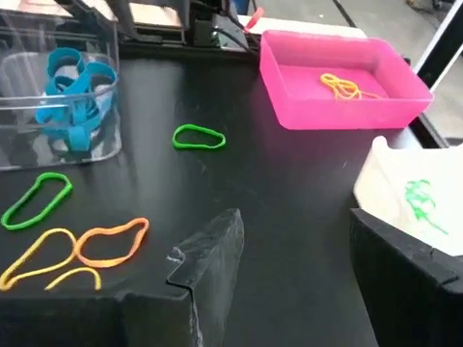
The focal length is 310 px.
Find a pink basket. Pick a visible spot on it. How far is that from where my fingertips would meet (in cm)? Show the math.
Where the fingertips would meet: at (301, 224), depth ≈ 10.9 cm
Pink basket: at (301, 56), depth ≈ 57.9 cm
Ahead = object depth - fingertip depth = 57.9 - 10.9 = 47.0 cm
Right of the fingertips ≈ 4.6 cm
Down from the fingertips ≈ -23.1 cm
Total distance = √(ahead² + right² + down²) = √(47.0² + 4.6² + (-23.1)²) = 52.6 cm
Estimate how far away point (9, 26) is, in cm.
44.2
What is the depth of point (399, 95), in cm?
55.8
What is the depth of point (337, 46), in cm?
58.1
